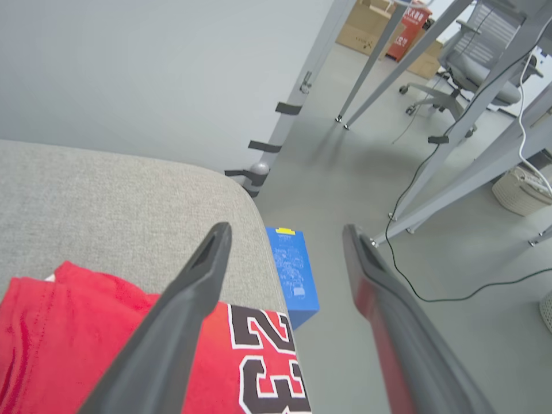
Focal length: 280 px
distance camera the garment at [58, 339]
Answer:
15.8 cm
which one is more distant the point at [34, 298] or the point at [169, 313]
Answer:
the point at [34, 298]
What's the distance to the point at [164, 238] from the camera position?
Answer:
28.2 cm
How far back from the lens is the point at [57, 22]?
Answer:
34.2 cm
So how far away from us is the point at [154, 130] in this picture?
Answer:
49.6 cm
depth of the point at [376, 214]
Answer:
131.7 cm
Distance of the point at [154, 130] relative to the garment at [58, 339]?
Answer:
40.9 cm
